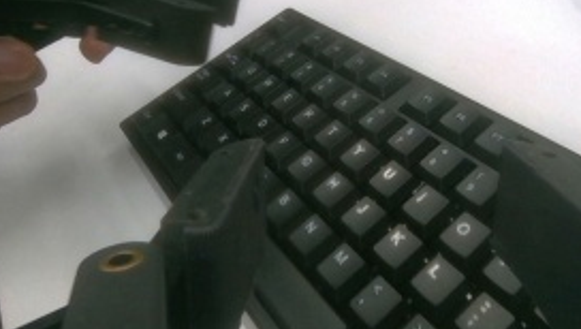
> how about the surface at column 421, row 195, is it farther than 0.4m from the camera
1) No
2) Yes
1
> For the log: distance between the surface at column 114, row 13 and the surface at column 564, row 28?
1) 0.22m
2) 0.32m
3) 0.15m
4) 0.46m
1
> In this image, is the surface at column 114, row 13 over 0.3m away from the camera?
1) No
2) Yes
1
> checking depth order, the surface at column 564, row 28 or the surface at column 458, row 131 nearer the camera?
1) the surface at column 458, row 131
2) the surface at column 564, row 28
1
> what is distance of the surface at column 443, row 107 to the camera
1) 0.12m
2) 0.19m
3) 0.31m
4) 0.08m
2
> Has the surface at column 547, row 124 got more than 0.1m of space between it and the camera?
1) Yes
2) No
1
